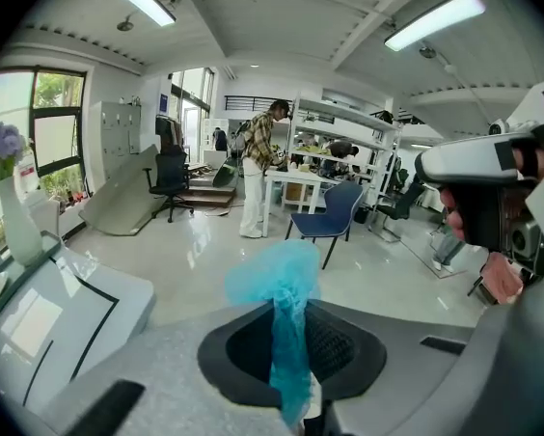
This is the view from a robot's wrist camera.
Q: Point to a blue chair.
A: 332,211
Q: What's the camera depth reading for pixel 387,144?
A: Roughly 7.5 feet
Q: Pick the nearer of pixel 180,172 and pixel 342,99.
A: Pixel 180,172
